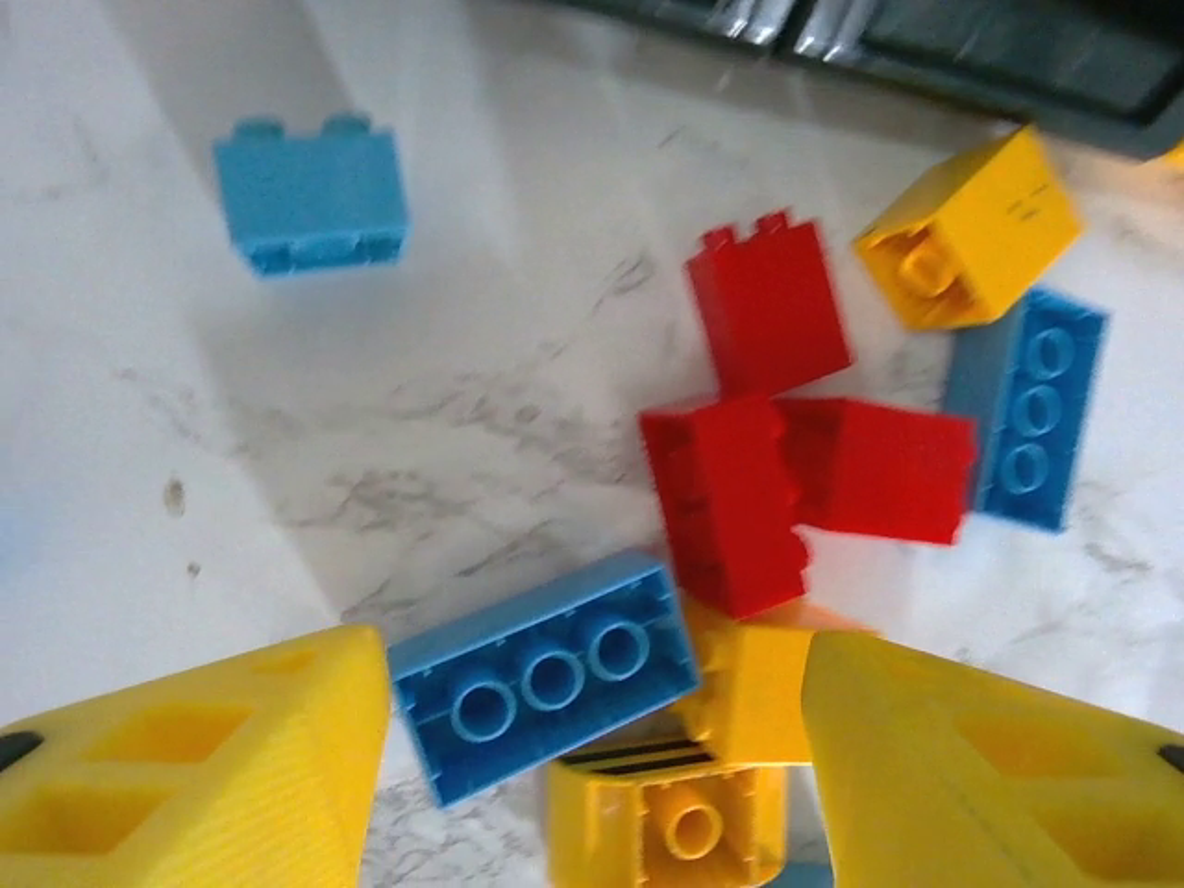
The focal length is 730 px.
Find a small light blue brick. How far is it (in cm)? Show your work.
Position in the image: (309, 191)
Endpoints: (220, 202), (402, 182)
Span in the image = sqrt((402 - 220)**2 + (202 - 182)**2) = 183 px
Real span ~ 3.2 cm
Depth = focal length * real span / span in the image = 730 * 3.2 / 183 = 12.8 cm
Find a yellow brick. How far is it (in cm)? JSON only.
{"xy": [676, 814], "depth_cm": 16.8}
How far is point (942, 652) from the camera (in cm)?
21.6
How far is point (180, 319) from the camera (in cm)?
15.2
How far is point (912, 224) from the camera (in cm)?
17.7
